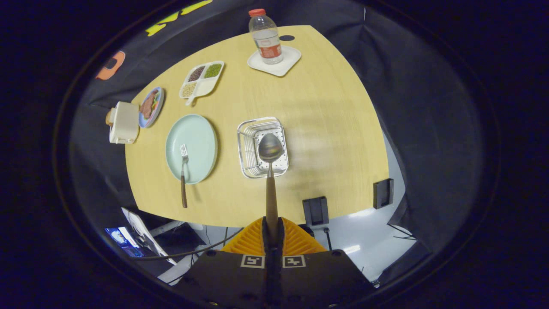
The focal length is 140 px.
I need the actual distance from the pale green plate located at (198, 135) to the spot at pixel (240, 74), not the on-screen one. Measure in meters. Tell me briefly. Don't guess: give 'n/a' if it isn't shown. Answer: Roughly 0.24 meters.
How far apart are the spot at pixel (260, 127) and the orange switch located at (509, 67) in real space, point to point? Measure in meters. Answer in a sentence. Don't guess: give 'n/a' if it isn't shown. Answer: n/a
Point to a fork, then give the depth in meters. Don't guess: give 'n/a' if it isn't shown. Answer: (183, 174), 0.34 meters
